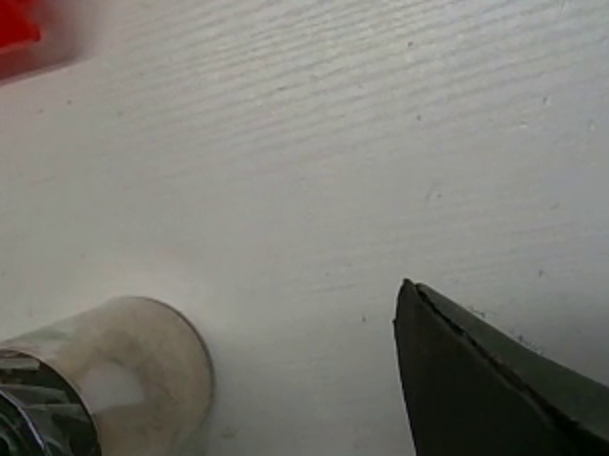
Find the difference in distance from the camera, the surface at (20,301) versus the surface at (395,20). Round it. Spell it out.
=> Five centimetres
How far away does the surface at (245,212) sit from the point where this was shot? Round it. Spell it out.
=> Twenty-nine centimetres
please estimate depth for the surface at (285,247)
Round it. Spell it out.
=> Twenty-nine centimetres
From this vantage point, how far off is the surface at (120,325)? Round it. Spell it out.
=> Twenty-seven centimetres
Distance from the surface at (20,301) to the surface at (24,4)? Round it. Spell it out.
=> Twelve centimetres
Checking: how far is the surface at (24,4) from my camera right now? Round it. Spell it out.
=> Thirty-one centimetres
